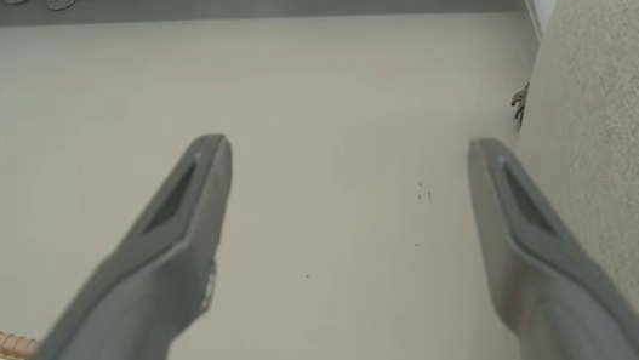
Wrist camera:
Between pixel (521,250) and pixel (107,127), the one that lies farther from the camera is pixel (107,127).
The straight-line distance between pixel (270,5) and pixel (408,329) is 43cm.
In the real scene, pixel (205,73) and pixel (197,163) are separated by 57cm, point to point.
The estimated depth of pixel (270,5) from the camera is 71cm.
Pixel (205,73) has a depth from the camera of 65cm.
Pixel (107,127) and pixel (521,250) sit about 58cm from each other.
